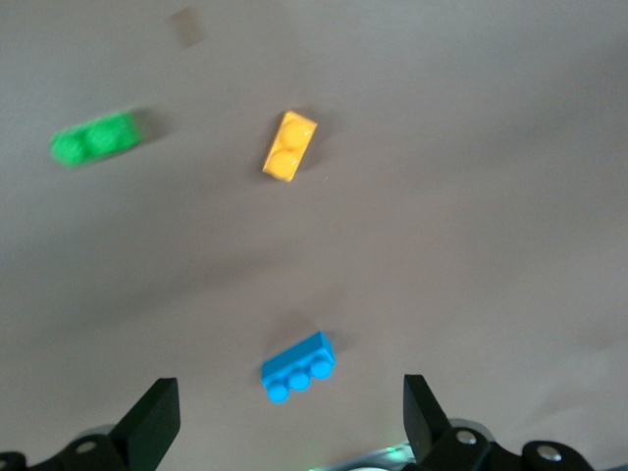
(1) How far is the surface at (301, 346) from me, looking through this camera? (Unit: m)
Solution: 0.509 meters
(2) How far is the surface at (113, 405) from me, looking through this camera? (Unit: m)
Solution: 0.518 meters
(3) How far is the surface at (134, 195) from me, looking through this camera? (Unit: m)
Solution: 0.415 meters
